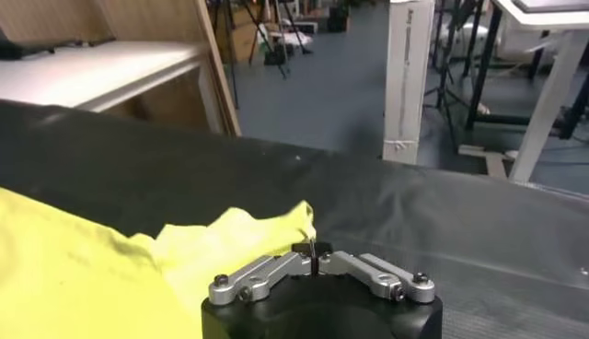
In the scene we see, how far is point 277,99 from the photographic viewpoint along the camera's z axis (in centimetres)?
265.6

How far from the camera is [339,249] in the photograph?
0.891 ft

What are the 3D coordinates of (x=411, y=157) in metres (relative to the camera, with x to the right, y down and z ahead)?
(0.398, -0.060, 1.039)

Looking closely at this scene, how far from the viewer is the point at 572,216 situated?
0.271m

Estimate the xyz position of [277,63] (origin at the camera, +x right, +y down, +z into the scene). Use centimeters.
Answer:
(-20.3, -121.9, 332.0)

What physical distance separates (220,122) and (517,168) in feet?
3.765

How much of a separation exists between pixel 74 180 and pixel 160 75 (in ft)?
2.032

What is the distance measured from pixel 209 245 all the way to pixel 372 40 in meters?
4.137

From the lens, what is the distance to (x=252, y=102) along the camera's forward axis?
2.678 meters

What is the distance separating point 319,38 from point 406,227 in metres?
4.413

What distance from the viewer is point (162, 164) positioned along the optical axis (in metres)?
0.418

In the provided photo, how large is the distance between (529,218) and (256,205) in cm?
26.3

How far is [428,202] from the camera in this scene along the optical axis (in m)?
0.306

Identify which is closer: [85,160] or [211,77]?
[85,160]

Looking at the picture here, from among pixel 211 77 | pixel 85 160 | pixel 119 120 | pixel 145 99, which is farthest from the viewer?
pixel 145 99

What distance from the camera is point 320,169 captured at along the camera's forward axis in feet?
1.222

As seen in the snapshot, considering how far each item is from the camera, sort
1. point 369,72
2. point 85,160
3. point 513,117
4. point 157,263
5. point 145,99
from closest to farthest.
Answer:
point 157,263 → point 85,160 → point 145,99 → point 513,117 → point 369,72

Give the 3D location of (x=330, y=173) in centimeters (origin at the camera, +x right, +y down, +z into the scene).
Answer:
(4.2, -0.1, 36.2)

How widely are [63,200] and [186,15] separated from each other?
1201mm

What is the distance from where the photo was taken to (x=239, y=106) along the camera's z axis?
2.634 m

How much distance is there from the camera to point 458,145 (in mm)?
1699

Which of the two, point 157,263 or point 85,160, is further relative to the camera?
point 85,160

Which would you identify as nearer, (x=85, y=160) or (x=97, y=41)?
(x=85, y=160)
